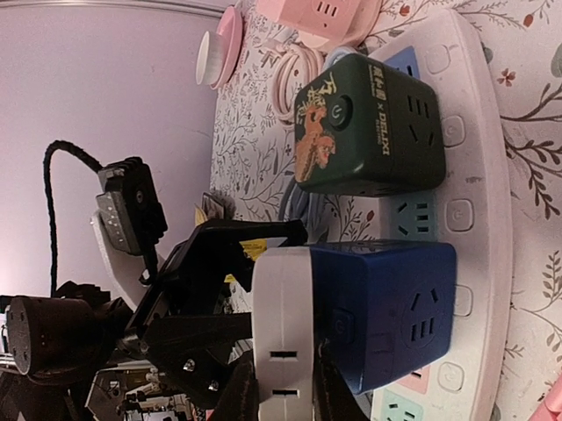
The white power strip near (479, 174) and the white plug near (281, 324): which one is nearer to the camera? That would be the white plug.
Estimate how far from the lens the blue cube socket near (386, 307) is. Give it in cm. It's roughly 10.4 cm from the lens.
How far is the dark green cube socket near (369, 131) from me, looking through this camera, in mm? Roughly 107 mm.
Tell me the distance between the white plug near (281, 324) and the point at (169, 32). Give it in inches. ~33.2 in
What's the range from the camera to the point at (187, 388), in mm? Around 137 mm.
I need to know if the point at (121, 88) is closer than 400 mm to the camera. No.
